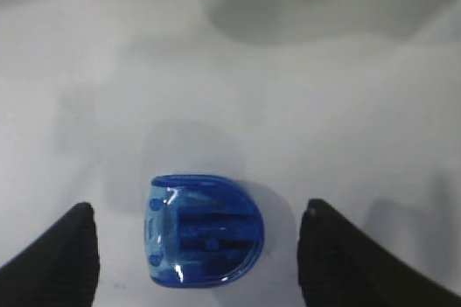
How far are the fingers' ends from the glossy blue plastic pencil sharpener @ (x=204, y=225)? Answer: Distance is 1.0 inches.
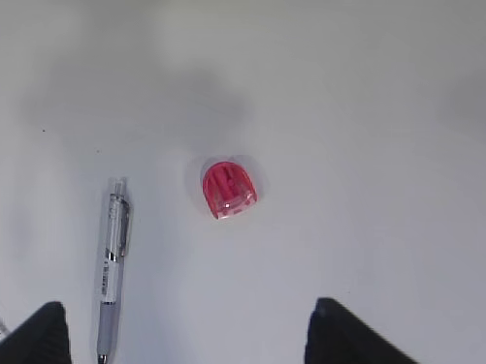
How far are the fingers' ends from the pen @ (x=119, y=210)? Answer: Distance is 10.0 inches.
